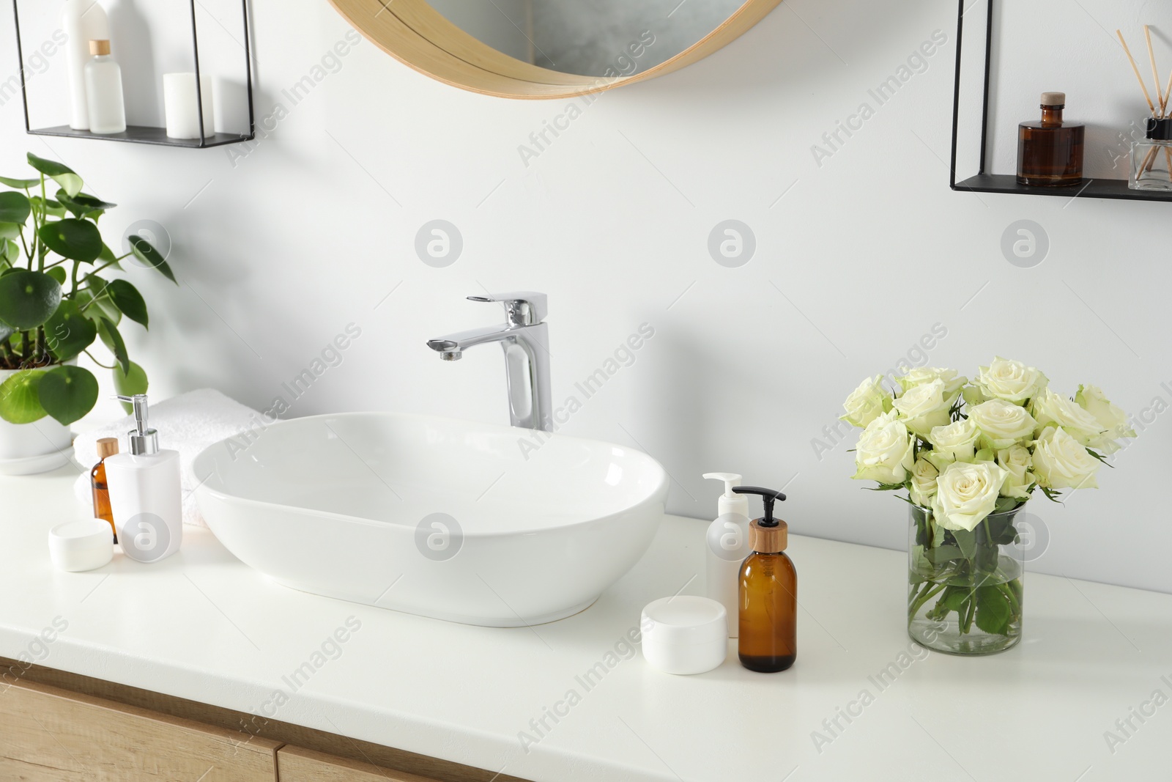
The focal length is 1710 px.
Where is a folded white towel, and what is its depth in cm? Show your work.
Pixel: (175, 433)
Endpoints: (74, 487), (252, 410)
Apparent size = √((252 - 74)² + (487 - 410)²) = 194 px
True size ≈ 22.9 cm
Distance from the camera = focal length · true size / apparent size = 1710 · 22.9 / 194 = 201.9 cm
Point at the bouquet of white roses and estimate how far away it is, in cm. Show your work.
Pixel: (976, 470)
Endpoints: (913, 615), (1023, 365)
Apparent size = √((1023 - 913)² + (615 - 365)²) = 273 px
True size ≈ 24.7 cm
Distance from the camera = focal length · true size / apparent size = 1710 · 24.7 / 273 = 154.7 cm
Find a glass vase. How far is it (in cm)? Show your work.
Pixel: (965, 584)
Endpoints: (959, 530), (972, 653)
Apparent size = √((972 - 959)² + (653 - 530)²) = 124 px
True size ≈ 11.5 cm
Distance from the camera = focal length · true size / apparent size = 1710 · 11.5 / 124 = 158.6 cm
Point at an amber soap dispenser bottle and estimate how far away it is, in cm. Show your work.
Pixel: (768, 592)
Endpoints: (765, 489), (768, 672)
Apparent size = √((768 - 765)² + (672 - 489)²) = 183 px
True size ≈ 16.7 cm
Distance from the camera = focal length · true size / apparent size = 1710 · 16.7 / 183 = 156.0 cm
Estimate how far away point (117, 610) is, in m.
1.698
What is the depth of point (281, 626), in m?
1.661
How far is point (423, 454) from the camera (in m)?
1.930
